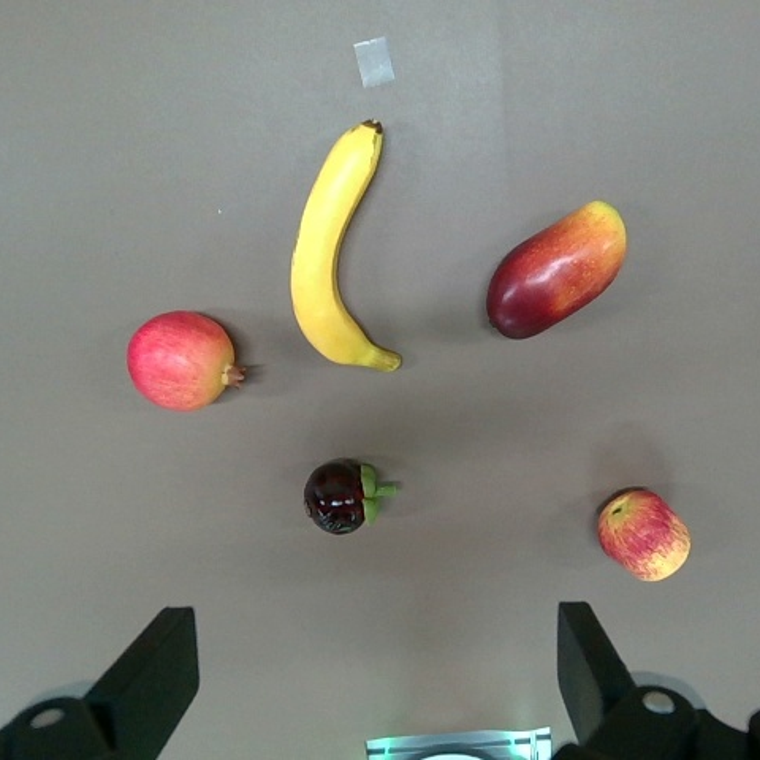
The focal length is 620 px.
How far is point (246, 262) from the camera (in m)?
0.492
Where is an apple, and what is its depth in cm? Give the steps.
Pixel: (643, 532)
Edges: (608, 500), (677, 569)
Size in the image = √((677 − 608)² + (569 − 500)²) = 98 px
True size ≈ 7.7 cm
Distance from the camera = focal length × true size ÷ size in the image = 620 × 7.7 ÷ 98 = 48.7 cm
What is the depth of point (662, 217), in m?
0.477
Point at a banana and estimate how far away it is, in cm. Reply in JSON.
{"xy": [330, 252], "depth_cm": 46.1}
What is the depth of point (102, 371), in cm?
52.1
